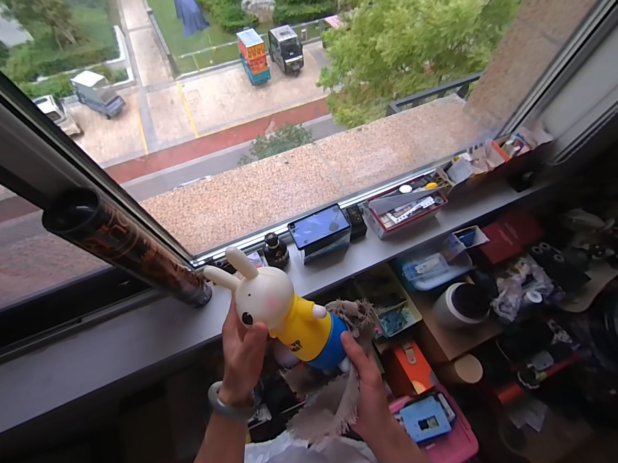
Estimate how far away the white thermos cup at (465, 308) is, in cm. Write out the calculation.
Edge pixels: (433, 306), (491, 306)
Real size ≈ 16.0 cm
Apparent size = 491 − 433 = 58 px
Focal length ≈ 270 px
Distance = focal length × real size ÷ apparent size = 270 × 16.0 ÷ 58 = 74.5 cm
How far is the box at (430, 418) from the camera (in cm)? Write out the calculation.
Edge pixels: (406, 430), (452, 409)
Real size ≈ 14.8 cm
Apparent size = √((452 − 406)² + (430 − 409)²) = 51 px
Distance = focal length × real size ÷ apparent size = 270 × 14.8 ÷ 51 = 78.4 cm
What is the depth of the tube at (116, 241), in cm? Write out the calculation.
Edge pixels: (49, 203), (211, 289)
Real size ≈ 33.9 cm
Apparent size = √((211 − 49)² + (289 − 203)²) = 183 px
Distance = focal length × real size ÷ apparent size = 270 × 33.9 ÷ 183 = 50.0 cm
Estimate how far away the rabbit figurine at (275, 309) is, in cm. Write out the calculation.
Edge pixels: (219, 268), (344, 371)
Real size ≈ 20.1 cm
Apparent size = √((344 − 219)² + (371 − 268)²) = 162 px
Distance = focal length × real size ÷ apparent size = 270 × 20.1 ÷ 162 = 33.5 cm
